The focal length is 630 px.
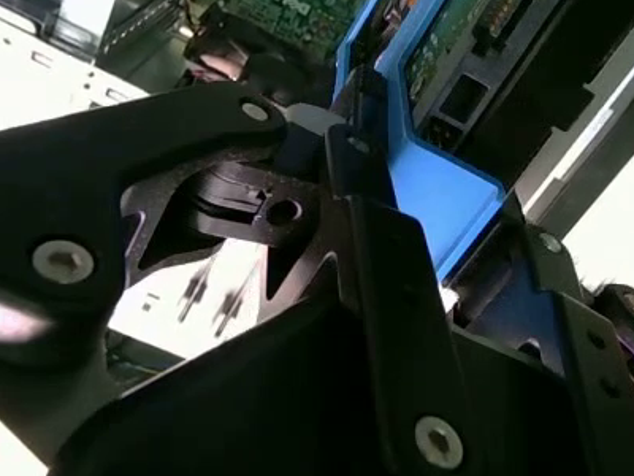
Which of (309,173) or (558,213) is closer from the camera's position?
(309,173)

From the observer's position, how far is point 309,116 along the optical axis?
4.99 inches

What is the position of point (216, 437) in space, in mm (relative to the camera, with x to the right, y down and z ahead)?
(-10, 20, 66)

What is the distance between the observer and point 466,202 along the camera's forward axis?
129 mm

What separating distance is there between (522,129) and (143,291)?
0.521 metres

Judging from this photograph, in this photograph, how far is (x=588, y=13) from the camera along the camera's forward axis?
0.113 m

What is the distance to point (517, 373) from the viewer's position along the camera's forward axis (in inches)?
3.51

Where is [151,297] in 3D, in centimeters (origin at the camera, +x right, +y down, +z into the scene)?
(-15.3, 5.4, 60.8)

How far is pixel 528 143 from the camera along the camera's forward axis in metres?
0.131

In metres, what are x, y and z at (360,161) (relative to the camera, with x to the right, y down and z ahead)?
(0.008, -0.014, 0.113)

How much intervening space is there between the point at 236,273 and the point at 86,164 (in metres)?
0.503

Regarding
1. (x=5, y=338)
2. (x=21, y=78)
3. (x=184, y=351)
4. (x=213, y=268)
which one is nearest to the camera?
(x=5, y=338)

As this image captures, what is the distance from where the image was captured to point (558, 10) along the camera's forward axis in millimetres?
114

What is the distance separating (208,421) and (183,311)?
1.766ft

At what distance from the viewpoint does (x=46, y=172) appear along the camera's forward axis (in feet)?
0.260

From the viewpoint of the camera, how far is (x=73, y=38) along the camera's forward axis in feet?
1.025

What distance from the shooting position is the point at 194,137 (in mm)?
96

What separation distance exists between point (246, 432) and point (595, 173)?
0.283 metres

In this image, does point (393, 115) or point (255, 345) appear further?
point (393, 115)

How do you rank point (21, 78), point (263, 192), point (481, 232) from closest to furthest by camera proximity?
point (263, 192) → point (481, 232) → point (21, 78)

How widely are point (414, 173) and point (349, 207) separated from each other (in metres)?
0.035

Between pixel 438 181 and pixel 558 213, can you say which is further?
pixel 558 213

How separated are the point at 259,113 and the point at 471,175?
45 millimetres
